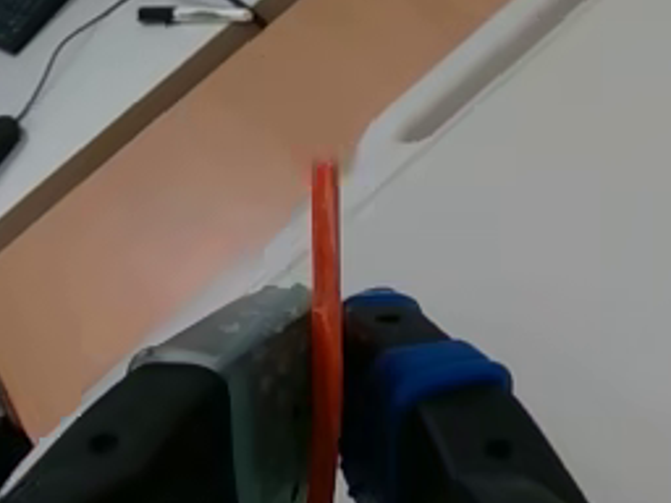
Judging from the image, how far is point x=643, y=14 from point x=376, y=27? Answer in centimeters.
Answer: approx. 46 centimeters
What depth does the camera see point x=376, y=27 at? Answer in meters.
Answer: approx. 0.80 meters
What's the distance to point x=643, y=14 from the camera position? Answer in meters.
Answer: approx. 0.36 meters
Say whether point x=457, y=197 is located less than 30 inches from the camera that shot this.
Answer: yes
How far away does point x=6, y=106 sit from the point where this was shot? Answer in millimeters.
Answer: approx. 975 millimeters
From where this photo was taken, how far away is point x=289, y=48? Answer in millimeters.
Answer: approx. 840 millimeters
